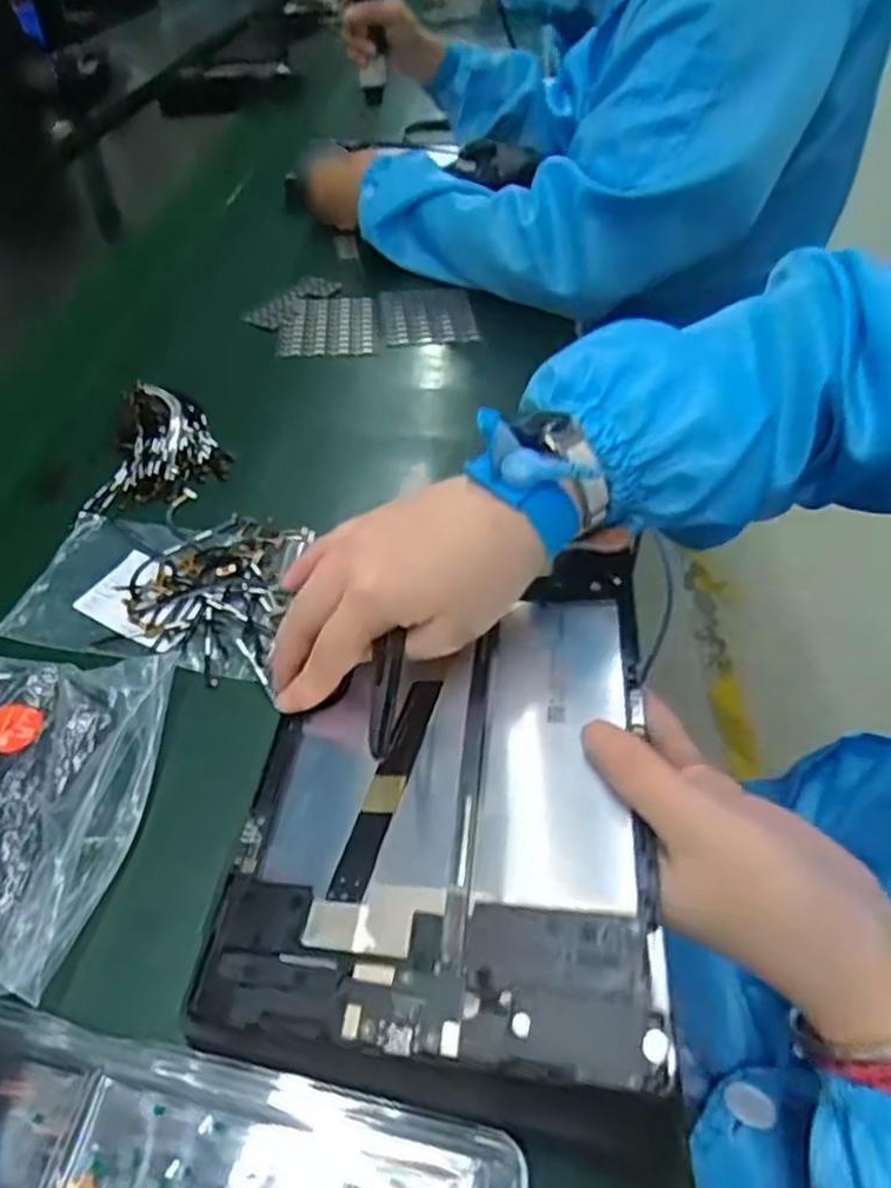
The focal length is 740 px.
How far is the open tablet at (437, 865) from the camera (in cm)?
29.6
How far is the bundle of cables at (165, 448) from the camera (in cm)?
50.1
